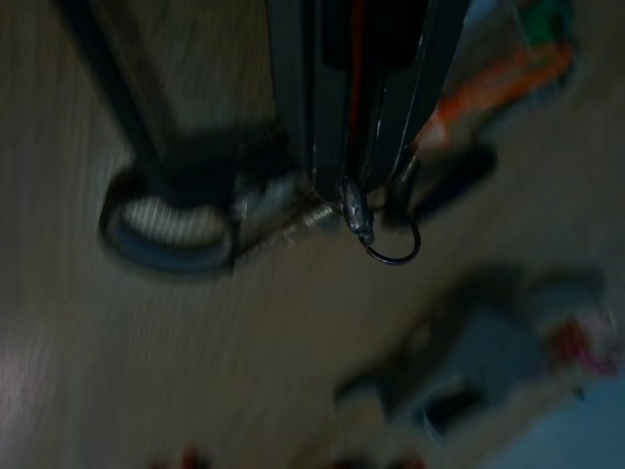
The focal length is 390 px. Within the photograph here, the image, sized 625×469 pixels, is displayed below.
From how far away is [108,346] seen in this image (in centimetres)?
19.4

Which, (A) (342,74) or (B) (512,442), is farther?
(B) (512,442)

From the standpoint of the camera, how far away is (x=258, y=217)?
161 mm

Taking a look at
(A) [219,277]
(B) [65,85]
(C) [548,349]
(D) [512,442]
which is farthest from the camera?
(D) [512,442]

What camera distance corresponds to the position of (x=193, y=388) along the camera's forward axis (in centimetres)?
23.6

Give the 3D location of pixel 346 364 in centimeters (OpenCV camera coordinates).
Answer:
(2.3, 8.3, 25.9)

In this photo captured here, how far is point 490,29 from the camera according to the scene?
134 mm

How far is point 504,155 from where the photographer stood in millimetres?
177

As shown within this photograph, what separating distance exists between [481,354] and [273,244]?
0.133 m

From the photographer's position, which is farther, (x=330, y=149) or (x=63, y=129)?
(x=63, y=129)

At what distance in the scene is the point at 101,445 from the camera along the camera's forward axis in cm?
25.3

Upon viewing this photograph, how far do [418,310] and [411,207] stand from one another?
86 mm

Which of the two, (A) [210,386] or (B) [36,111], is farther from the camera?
(A) [210,386]

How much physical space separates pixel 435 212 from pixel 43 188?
0.533 feet

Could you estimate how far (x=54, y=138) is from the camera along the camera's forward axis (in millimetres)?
124

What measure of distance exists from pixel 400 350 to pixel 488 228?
104 millimetres

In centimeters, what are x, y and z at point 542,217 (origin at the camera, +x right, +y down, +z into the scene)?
(12.6, -1.3, 21.1)

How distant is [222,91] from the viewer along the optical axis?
0.121m

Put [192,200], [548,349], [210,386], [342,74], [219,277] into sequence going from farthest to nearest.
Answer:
[548,349], [210,386], [219,277], [192,200], [342,74]

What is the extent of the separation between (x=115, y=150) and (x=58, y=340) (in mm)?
108

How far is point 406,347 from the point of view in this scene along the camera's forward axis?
0.857 ft

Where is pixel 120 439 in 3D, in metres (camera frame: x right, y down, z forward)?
(-0.126, 0.131, 0.254)

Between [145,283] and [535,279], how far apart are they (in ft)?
0.749
